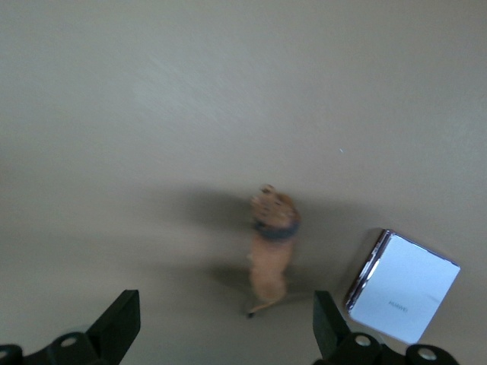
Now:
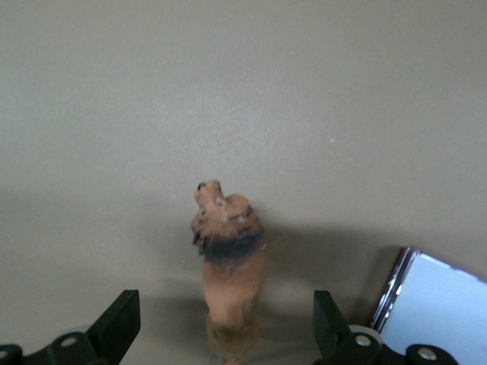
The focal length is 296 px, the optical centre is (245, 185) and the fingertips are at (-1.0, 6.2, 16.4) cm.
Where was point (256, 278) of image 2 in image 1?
[291, 251]
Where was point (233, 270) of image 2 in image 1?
[278, 246]
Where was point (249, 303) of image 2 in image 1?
[284, 268]
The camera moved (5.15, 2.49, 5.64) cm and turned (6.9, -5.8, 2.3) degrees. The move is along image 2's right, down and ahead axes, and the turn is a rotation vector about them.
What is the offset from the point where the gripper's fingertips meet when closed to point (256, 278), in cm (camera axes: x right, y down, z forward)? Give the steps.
In image 1: (291, 251)
Lens distortion: small
With the camera's turn undone = (291, 251) rotated by (-6.9, 5.8, -2.3) degrees = (328, 289)
Parallax in x = 328 - 256 = 72 px
Pixels from centre = 328 - 245 = 83 px
Depth = (focal length * move right - pixels from centre * move ahead) / parallax = (296 * 5.15 - 83 * 5.64) / 72 = (1524.4 - 468.12) / 72 = 1056.28 / 72 = 14.7 cm
Right of the camera = (x - centre x) * depth / focal length = (256 - 245) * 14.7 / 296 = 0.5 cm
Down from the camera = (y - centre y) * depth / focal length = (278 - 185) * 14.7 / 296 = 4.6 cm
Offset = (right, down, depth) - fingertips = (0.5, 4.6, 14.7) - (-1.0, 6.2, 16.4) = (1.5, -1.6, -1.7) cm
Between the fingers? maybe
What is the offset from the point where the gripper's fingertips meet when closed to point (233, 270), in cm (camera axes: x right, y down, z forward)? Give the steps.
In image 1: (278, 246)
Lens distortion: small
With the camera's turn undone = (278, 246) rotated by (-6.9, 5.8, -2.3) degrees = (314, 284)
Parallax in x = 314 - 233 = 81 px
Pixels from centre = 314 - 245 = 69 px
Depth = (focal length * move right - pixels from centre * move ahead) / parallax = (296 * 5.15 - 69 * 5.64) / 81 = (1524.4 - 389.16) / 81 = 1135.24 / 81 = 14.0 cm
Right of the camera = (x - centre x) * depth / focal length = (233 - 245) * 14.0 / 296 = -0.6 cm
Down from the camera = (y - centre y) * depth / focal length = (270 - 185) * 14.0 / 296 = 4.0 cm
Offset = (right, down, depth) - fingertips = (-0.6, 4.0, 14.0) - (-1.0, 6.2, 16.4) = (0.4, -2.2, -2.4) cm
Between the fingers? no
